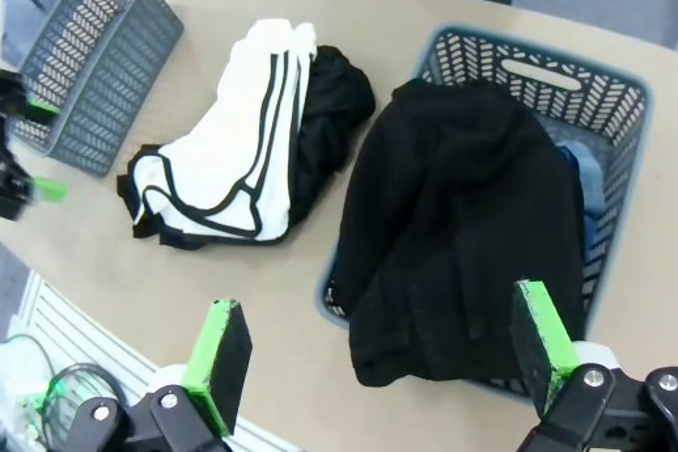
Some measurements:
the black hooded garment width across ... 7.6 in
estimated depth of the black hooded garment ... 13.7 in
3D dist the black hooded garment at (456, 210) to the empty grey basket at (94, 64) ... 20.6 in
